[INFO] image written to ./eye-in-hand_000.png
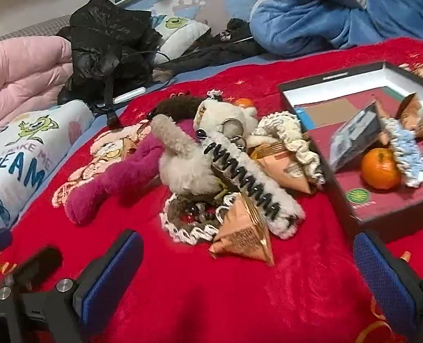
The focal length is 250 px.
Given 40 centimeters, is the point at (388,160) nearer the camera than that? Yes
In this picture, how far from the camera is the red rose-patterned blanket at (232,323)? 14.8 centimeters
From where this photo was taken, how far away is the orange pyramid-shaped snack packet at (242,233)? 17.8 centimeters
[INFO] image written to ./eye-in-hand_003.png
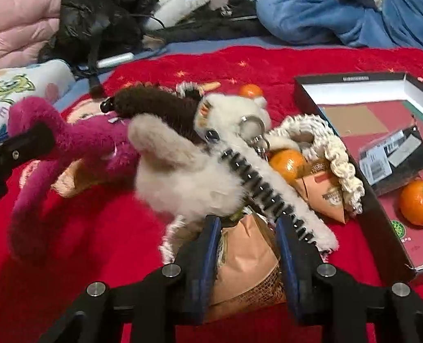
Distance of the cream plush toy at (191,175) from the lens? 16.4 centimeters
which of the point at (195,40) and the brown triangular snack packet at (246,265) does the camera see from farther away The point at (195,40)
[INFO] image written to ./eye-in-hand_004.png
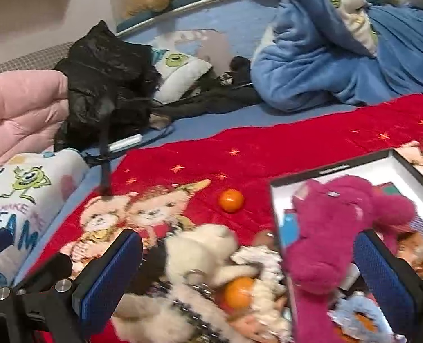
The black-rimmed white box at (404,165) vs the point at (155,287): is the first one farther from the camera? Yes
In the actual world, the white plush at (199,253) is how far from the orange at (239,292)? 6.0 centimeters
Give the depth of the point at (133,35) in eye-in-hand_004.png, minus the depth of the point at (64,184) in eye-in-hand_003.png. 92.9 centimeters
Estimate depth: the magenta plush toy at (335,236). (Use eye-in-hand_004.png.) 17.5 centimeters
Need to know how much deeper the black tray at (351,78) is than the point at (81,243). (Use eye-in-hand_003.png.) 12.5 centimeters
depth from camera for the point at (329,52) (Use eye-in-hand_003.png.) 50.7 centimeters
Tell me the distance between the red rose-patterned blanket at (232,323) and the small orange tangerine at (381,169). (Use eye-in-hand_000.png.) 16.3 centimeters
